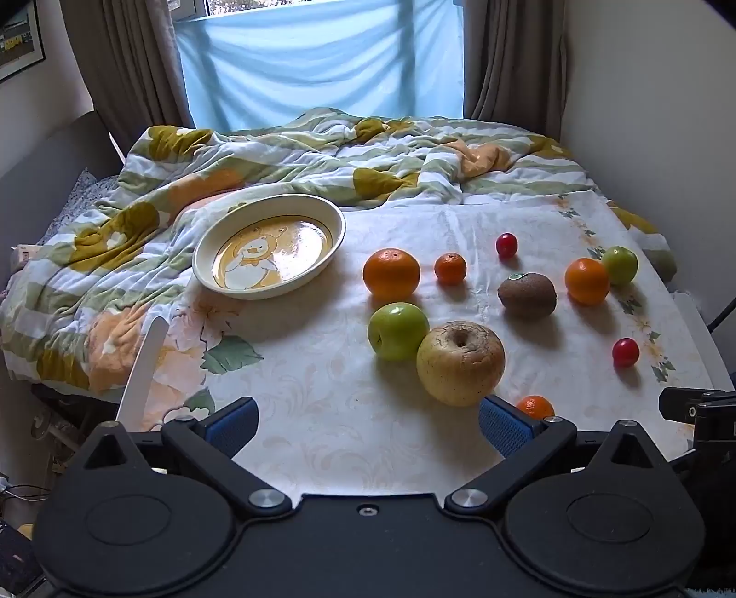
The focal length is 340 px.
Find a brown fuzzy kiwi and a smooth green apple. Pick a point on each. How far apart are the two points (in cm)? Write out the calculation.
Brown fuzzy kiwi: at (527, 295), depth ≈ 31.3 cm
Smooth green apple: at (397, 331), depth ≈ 28.3 cm
Offset across the image ≈ 13.8 cm
Depth offset = 31.3 - 28.3 = 3.0 cm
Total distance = sqrt(offset across the image^2 + depth offset^2) = sqrt(13.8^2 + 3.0^2) = 14.1 cm
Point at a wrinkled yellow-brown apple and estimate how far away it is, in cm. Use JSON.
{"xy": [460, 364], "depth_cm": 24.0}
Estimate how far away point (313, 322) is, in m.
0.348
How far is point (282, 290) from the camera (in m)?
0.349
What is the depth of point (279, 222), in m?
0.457
